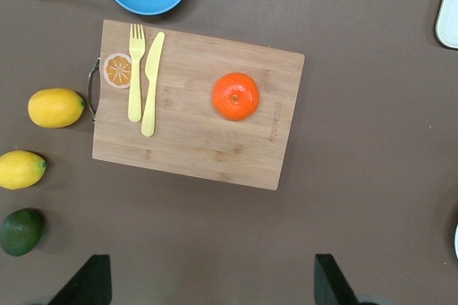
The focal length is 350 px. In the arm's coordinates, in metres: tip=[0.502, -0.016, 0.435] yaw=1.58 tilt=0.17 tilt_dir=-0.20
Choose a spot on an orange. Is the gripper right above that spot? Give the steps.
Orange: pixel (235, 91)
Where the gripper would land: (237, 109)
Gap right in the image ≈ -0.002 m
Gap up in the image ≈ 0.028 m
Image right, in the arm's axes = (cos(yaw), sin(yaw)) = (cos(1.58), sin(1.58)) = (-0.009, 1.000)
Image up, in the arm's axes = (-sin(yaw), cos(yaw)) = (-1.000, -0.009)
Move = gap right × image right + gap up × image up = -0.002 × (-0.009, 1.000) + 0.028 × (-1.000, -0.009) = (-0.028, -0.002) m
Target = tip + move = (0.502, -0.016) + (-0.028, -0.002) = (0.474, -0.018) m
Distance to move = √((-0.028)² + (-0.002)²) = 0.028 m
Lined up (within 0.02 m)? 0.028 ≥ 0.02, so no
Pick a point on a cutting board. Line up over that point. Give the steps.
Cutting board: pixel (198, 144)
Where the gripper would land: (237, 109)
Gap right in the image ≈ -0.069 m
Gap up in the image ≈ -0.069 m
Image right, in the arm's axes = (cos(yaw), sin(yaw)) = (cos(1.58), sin(1.58)) = (-0.009, 1.000)
Image up, in the arm's axes = (-sin(yaw), cos(yaw)) = (-1.000, -0.009)
Move = gap right × image right + gap up × image up = -0.069 × (-0.009, 1.000) + (-0.069) × (-1.000, -0.009) = (0.070, -0.068) m
Target = tip + move = (0.502, -0.016) + (0.070, -0.068) = (0.572, -0.084) m
Distance to move = √(0.070² + (-0.068)²) = 0.098 m
Lined up before the move (within 0.02 m)? 0.098 ≥ 0.02, so no
